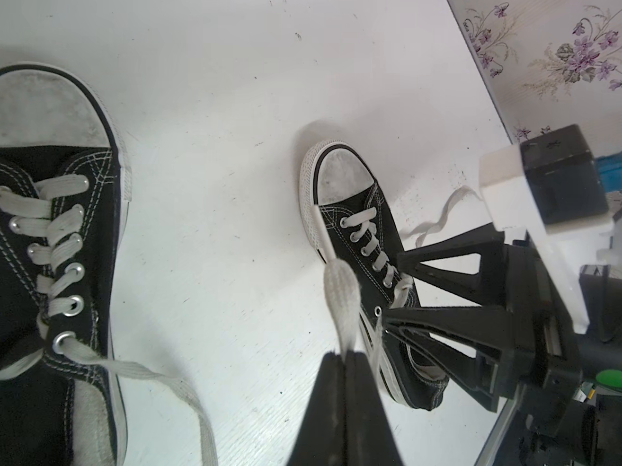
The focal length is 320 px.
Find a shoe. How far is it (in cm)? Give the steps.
Pixel: (350, 224)
Edge pixels: (316, 144), (424, 408)
Apparent size = sqrt((424 - 316)**2 + (408 - 144)**2) = 285 px
True size ~ 24.9 cm
Depth = focal length * true size / apparent size = 320 * 24.9 / 285 = 28.0 cm
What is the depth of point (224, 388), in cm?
24.2
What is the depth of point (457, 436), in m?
0.36
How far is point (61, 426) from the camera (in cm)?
17.6
